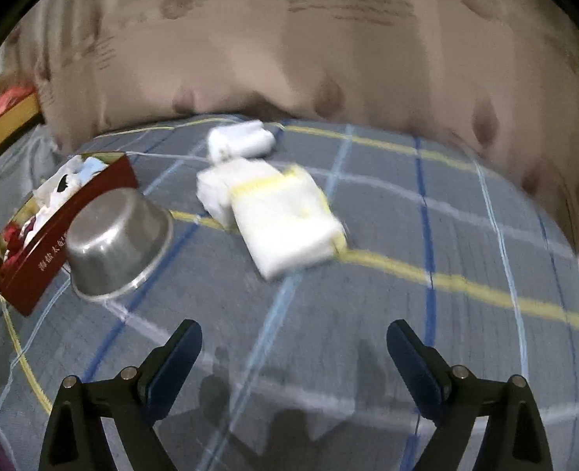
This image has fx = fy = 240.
Is the point at (294, 421) located more distant from the camera compared to the shiny metal bowl seen at (116, 242)? Yes or no?
no
What's the distance from my viewpoint to the point at (226, 296)?
Estimated at 0.158 metres.
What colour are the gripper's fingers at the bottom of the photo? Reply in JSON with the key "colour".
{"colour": "black"}
please estimate depth for the point at (330, 279)
About 0.166 metres.
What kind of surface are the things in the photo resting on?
They are resting on a dark grey-blue cloth with a pattern of crossing lines.
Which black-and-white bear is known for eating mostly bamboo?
The giant panda
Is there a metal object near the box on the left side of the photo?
Yes, there is a shiny metal object next to the box.
How much distance separates the camera from the point at (463, 319)?
0.136 metres from the camera.
